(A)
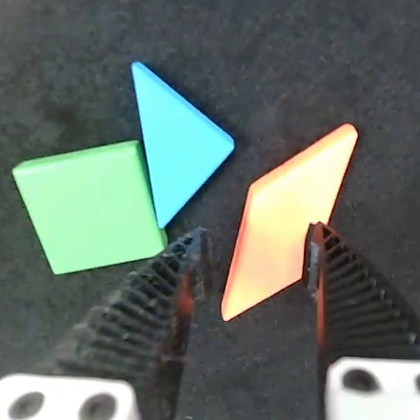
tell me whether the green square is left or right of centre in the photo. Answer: left
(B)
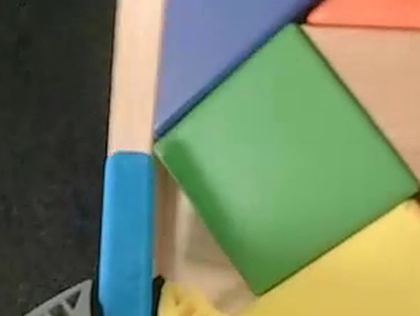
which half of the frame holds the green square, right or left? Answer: right
